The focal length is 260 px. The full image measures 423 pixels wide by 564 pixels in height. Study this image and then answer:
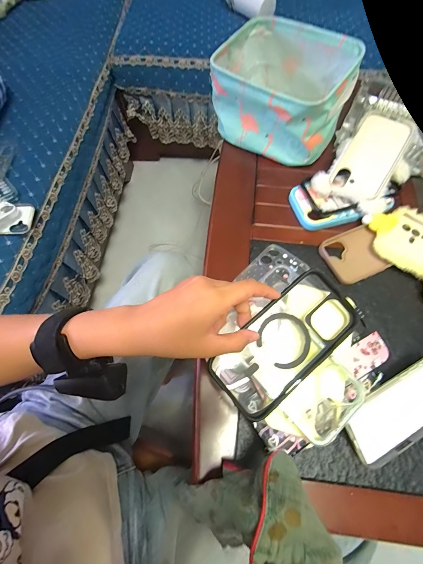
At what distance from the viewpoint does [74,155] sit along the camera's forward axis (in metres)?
0.697

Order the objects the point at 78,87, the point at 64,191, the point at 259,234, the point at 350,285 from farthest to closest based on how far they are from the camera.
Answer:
the point at 78,87 > the point at 64,191 > the point at 259,234 > the point at 350,285

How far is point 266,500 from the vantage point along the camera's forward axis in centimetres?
20.6

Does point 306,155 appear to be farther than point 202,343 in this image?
Yes

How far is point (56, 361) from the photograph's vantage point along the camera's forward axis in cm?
22.7

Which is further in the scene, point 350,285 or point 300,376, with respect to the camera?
point 350,285

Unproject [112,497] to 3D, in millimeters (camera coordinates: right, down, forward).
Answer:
(-121, 261, 321)

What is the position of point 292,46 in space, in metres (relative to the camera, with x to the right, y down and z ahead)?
(0.141, -0.409, 0.459)

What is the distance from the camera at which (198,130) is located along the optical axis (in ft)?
3.176

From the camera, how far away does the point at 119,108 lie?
36.11 inches

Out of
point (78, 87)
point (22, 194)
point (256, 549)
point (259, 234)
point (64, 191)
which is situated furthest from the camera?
point (78, 87)

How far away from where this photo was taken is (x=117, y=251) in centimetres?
100.0

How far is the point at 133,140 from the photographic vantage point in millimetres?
1048

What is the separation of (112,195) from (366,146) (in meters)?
0.771

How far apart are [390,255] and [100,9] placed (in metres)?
1.153

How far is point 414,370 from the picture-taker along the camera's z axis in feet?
0.982

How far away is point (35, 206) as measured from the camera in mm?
590

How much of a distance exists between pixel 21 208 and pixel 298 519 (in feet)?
2.217

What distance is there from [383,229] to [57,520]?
524 mm

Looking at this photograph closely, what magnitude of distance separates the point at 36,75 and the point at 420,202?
0.989 meters

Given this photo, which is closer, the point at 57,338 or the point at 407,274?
the point at 57,338

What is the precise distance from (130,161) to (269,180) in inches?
33.98

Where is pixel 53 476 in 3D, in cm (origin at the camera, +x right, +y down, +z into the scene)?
(-16.7, 20.5, 27.9)
